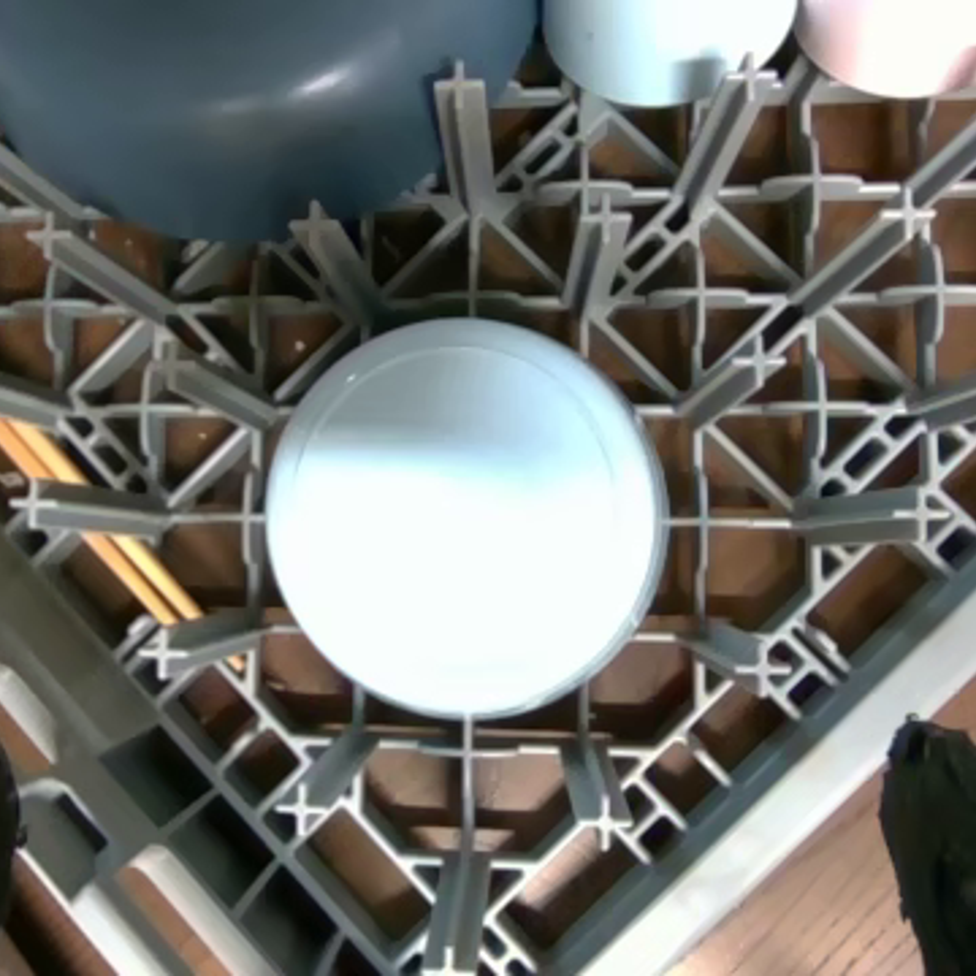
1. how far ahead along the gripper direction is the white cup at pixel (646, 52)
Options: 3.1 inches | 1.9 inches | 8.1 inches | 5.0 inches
8.1 inches
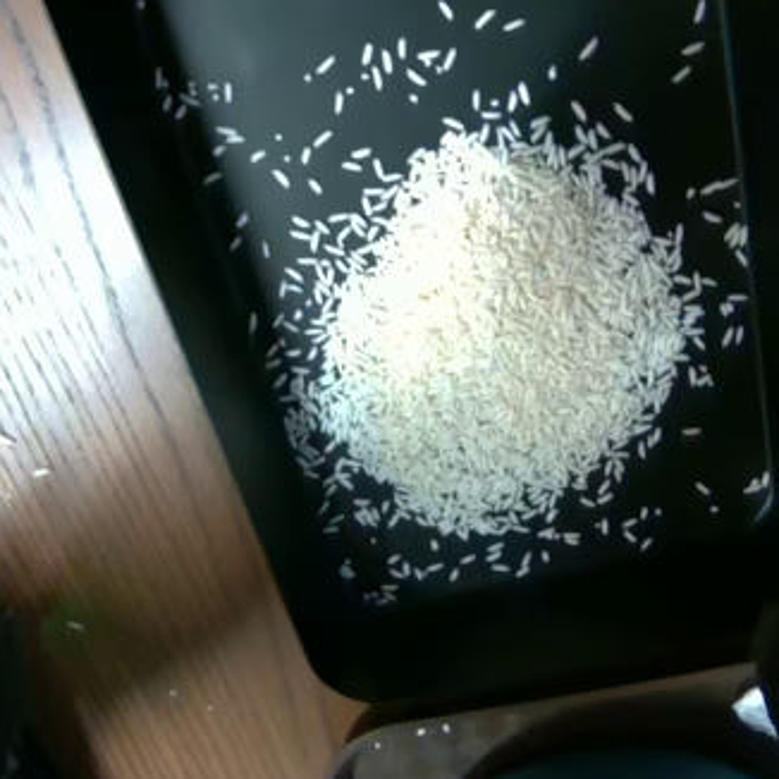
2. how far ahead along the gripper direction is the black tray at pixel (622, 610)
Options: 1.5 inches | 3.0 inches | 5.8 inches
5.8 inches
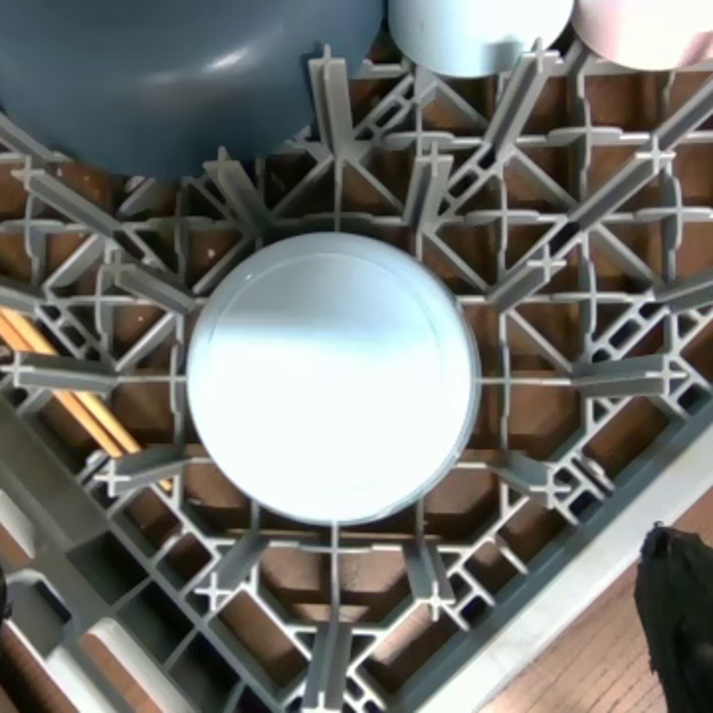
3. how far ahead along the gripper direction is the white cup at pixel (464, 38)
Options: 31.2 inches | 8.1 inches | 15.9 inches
8.1 inches
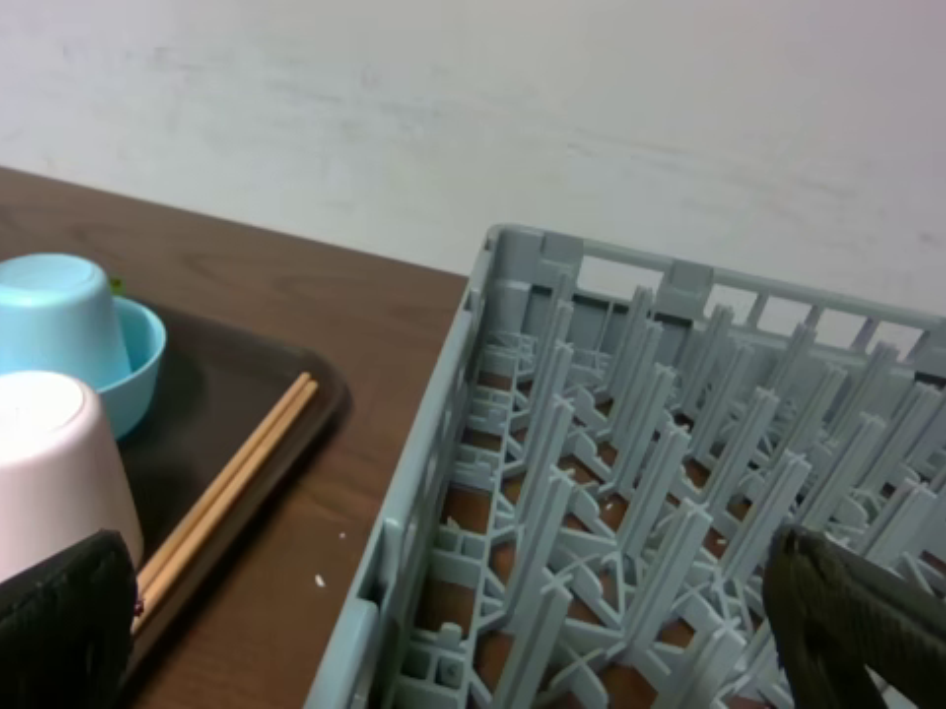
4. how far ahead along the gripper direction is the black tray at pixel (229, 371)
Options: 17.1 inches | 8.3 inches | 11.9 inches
11.9 inches
